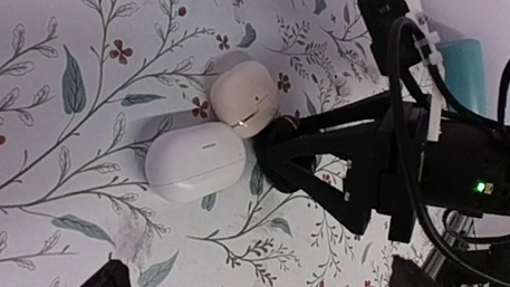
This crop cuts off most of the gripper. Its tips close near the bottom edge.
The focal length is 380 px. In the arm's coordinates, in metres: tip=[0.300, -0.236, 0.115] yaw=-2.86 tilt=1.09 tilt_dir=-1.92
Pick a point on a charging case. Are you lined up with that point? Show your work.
Charging case: at (193, 161)
Spot straight below the gripper: (91, 248)
Gap right in the image ~ 0.044 m
Gap up in the image ~ 0.049 m
Image right, in the arm's axes = (cos(yaw), sin(yaw)) = (cos(-2.86), sin(-2.86)) = (-0.961, -0.278)
Image up, in the arm's axes = (-sin(yaw), cos(yaw)) = (0.278, -0.961)
Move = gap right * image right + gap up * image up = 0.044 * (-0.961, -0.278) + 0.049 * (0.278, -0.961) = (-0.029, -0.059) m
Goal = tip + move = (0.300, -0.236) + (-0.029, -0.059) = (0.271, -0.295) m
Distance to move = sqrt((-0.029)**2 + (-0.059)**2) = 0.066 m
Lined up (within 0.02 m)? 0.066 >= 0.02, so no
